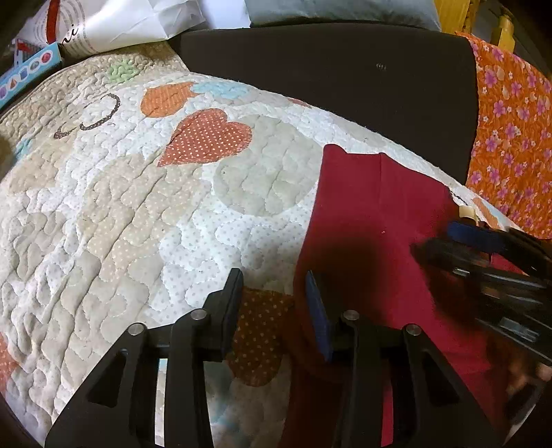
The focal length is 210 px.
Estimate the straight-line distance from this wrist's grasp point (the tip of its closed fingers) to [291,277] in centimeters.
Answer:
1.3

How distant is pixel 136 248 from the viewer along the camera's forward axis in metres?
0.120

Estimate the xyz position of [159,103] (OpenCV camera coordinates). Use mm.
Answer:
(-144, -155, 208)

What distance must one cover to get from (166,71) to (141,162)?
285 mm

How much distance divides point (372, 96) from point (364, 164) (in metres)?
0.194

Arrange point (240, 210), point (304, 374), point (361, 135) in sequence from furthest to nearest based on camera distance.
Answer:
point (361, 135), point (240, 210), point (304, 374)

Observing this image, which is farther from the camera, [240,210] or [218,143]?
[218,143]

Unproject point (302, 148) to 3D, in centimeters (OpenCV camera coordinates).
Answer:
(2.9, -7.7, 20.0)

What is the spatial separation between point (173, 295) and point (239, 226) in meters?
0.064

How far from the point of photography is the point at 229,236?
0.140m

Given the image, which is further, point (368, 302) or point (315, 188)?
point (315, 188)

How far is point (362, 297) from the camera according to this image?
0.120 m

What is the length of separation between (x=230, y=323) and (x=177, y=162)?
0.143 metres

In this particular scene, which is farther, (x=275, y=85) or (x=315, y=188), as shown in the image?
(x=275, y=85)

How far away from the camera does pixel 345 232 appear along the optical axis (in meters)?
0.141

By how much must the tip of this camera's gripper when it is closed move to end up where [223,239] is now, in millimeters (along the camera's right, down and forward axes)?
(-32, -26, 7)

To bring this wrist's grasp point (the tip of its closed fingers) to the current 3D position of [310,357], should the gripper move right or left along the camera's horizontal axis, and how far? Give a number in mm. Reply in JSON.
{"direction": "right", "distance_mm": 21}

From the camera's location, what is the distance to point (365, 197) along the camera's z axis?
0.159m

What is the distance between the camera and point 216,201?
15.2cm

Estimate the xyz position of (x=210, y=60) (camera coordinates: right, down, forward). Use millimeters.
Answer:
(-120, -319, 305)

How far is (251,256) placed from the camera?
13.7cm

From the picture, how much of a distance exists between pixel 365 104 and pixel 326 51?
0.109 meters

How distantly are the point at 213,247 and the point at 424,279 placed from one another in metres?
0.161

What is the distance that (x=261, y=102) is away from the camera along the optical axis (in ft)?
0.801

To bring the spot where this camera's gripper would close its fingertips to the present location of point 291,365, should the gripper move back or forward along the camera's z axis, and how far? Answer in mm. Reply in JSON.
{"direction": "back", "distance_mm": 26}

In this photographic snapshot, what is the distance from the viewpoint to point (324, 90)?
29.0 cm

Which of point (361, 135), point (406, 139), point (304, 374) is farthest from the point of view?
point (406, 139)
